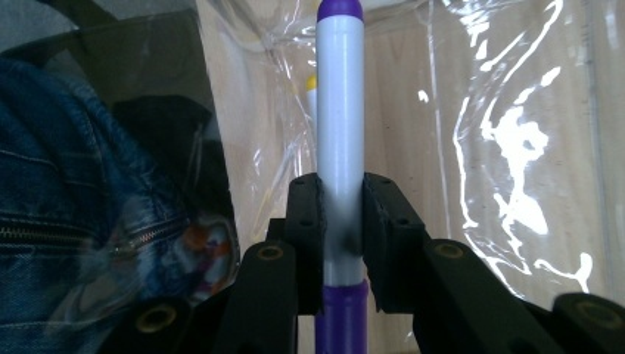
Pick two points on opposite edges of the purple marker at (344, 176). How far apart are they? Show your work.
Real size ≈ 1.4 cm
Edges: (321, 177), (362, 176)
Size in pixels = √((362 − 321)² + (177 − 176)²) = 41 px
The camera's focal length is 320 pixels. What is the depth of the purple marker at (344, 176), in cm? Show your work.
Depth = focal length × real size / size in pixels = 320 × 1.4 / 41 = 10.9 cm
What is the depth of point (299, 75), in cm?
20.8
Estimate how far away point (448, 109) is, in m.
0.203
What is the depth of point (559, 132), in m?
0.199
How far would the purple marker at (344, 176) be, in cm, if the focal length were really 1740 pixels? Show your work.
Depth = focal length × real size / size in pixels = 1740 × 1.4 / 41 = 59.4 cm
